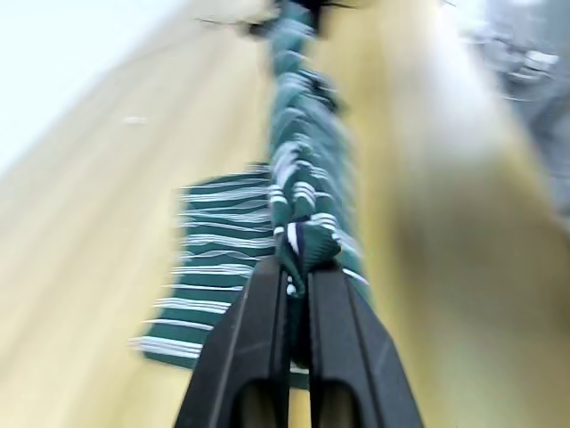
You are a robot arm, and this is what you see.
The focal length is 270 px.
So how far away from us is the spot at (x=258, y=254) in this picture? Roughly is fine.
around 26 cm
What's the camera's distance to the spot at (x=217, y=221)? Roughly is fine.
around 30 cm
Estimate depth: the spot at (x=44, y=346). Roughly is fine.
around 27 cm
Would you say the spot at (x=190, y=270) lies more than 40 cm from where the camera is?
no
